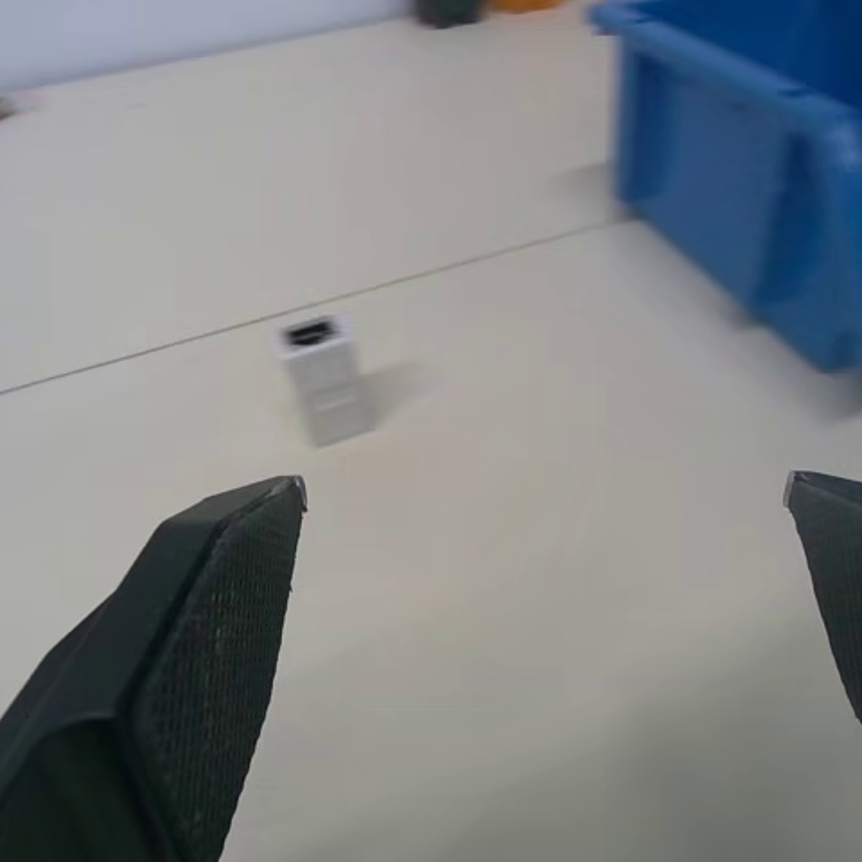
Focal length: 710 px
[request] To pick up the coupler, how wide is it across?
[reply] 0.8 inches
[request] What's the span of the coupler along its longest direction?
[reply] 1.5 inches
